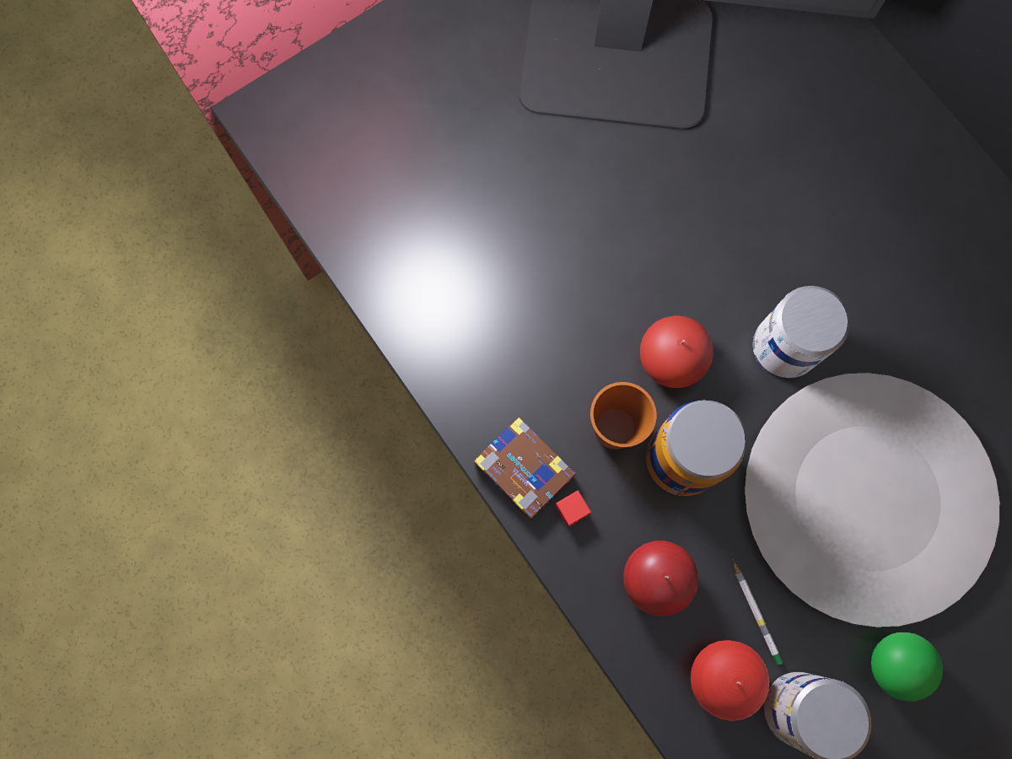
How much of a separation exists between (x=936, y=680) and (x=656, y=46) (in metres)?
0.759

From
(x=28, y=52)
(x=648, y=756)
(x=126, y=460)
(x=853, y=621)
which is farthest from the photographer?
(x=28, y=52)

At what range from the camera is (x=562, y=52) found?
3.875 ft

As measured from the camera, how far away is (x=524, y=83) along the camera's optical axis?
3.847 feet

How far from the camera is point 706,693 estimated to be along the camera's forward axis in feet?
3.201

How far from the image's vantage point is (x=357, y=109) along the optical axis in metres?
1.177

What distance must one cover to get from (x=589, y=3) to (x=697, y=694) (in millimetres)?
794

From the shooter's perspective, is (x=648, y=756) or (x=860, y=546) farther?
(x=648, y=756)

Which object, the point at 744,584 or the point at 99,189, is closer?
the point at 744,584

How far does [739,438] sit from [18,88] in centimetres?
158.8

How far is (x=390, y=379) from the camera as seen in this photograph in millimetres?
1754

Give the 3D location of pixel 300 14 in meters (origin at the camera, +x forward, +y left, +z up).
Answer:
(1.135, 0.233, 0.415)

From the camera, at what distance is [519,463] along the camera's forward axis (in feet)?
3.471

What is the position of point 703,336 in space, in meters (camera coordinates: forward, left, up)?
(1.050, -0.208, 0.046)

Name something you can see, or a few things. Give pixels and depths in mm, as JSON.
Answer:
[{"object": "can", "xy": [801, 331], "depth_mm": 1002}]

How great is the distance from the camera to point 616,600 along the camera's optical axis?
105.2cm

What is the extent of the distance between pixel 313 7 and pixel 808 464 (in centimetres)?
75.4

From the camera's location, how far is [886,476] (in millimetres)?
1076
